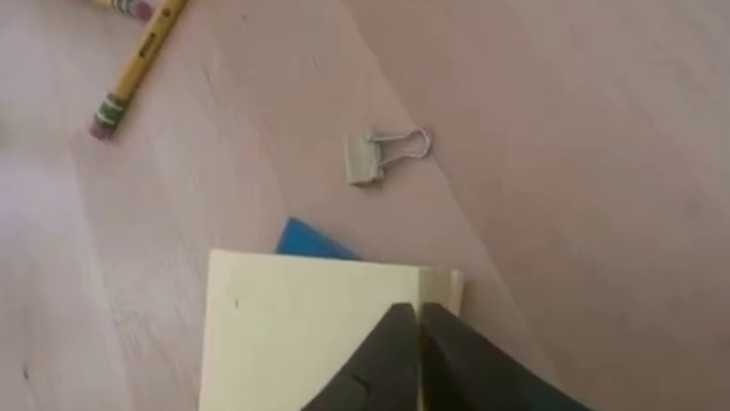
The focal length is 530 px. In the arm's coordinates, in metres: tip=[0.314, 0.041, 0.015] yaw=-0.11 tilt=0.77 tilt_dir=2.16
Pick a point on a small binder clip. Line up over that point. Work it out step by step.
Small binder clip: pixel (382, 152)
Spot straight below the gripper: (469, 332)
Gap right in the image ≈ -0.024 m
Gap up in the image ≈ 0.051 m
Image right, in the arm's axes = (cos(yaw), sin(yaw)) = (cos(-0.11), sin(-0.11)) = (0.994, -0.110)
Image up, in the arm's axes = (-sin(yaw), cos(yaw)) = (0.110, 0.994)
Move = gap right · image right + gap up · image up = -0.024 · (0.994, -0.110) + 0.051 · (0.110, 0.994) = (-0.018, 0.053) m
Goal = tip + move = (0.314, 0.041) + (-0.018, 0.053) = (0.296, 0.094) m
Length of the move = √((-0.018)² + 0.053²) = 0.056 m
Already lined up (within 0.02 m)? 0.056 ≥ 0.02, so no
